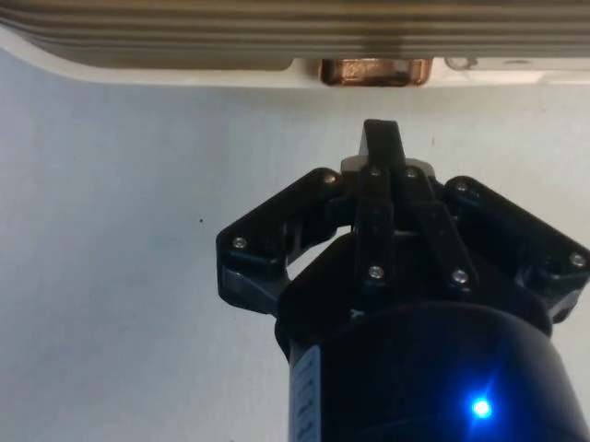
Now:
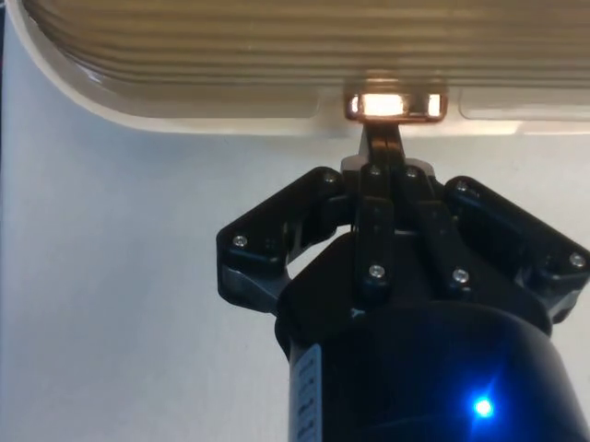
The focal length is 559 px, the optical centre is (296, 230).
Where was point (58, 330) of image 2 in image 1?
[21, 301]
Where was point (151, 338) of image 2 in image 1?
[126, 309]
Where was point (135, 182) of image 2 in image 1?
[95, 133]
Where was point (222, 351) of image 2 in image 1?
[205, 322]
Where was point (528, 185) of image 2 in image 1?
[554, 130]
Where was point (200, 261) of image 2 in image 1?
[176, 223]
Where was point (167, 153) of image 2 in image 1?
[131, 98]
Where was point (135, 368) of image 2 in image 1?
[109, 342]
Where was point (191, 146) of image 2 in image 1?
[158, 89]
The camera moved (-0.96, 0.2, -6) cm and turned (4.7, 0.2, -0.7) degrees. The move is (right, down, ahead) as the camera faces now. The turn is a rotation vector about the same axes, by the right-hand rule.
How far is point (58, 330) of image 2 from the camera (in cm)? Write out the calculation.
In image 1: (21, 301)
Lens distortion: small
With the camera's turn undone = (21, 301) rotated by (-4.7, -0.2, 0.7) degrees = (14, 345)
Shift in x = 14 - 58 = -44 px
Pixels from centre = 14 - 296 = -282 px
Depth = (focal length * move right - pixels from centre * move ahead) / shift = (559 * (-0.96) - (-282) * (-6)) / (-44) = (-536.64 - 1692) / (-44) = -2228.64 / (-44) = 50.7 cm
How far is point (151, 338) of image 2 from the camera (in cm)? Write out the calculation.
In image 1: (126, 309)
Lens distortion: small
With the camera's turn undone = (126, 309) rotated by (-4.7, -0.2, 0.7) degrees = (120, 354)
Shift in x = 120 - 151 = -31 px
Pixels from centre = 120 - 296 = -176 px
Depth = (focal length * move right - pixels from centre * move ahead) / shift = (559 * (-0.96) - (-176) * (-6)) / (-31) = (-536.64 - 1056) / (-31) = -1592.64 / (-31) = 51.4 cm
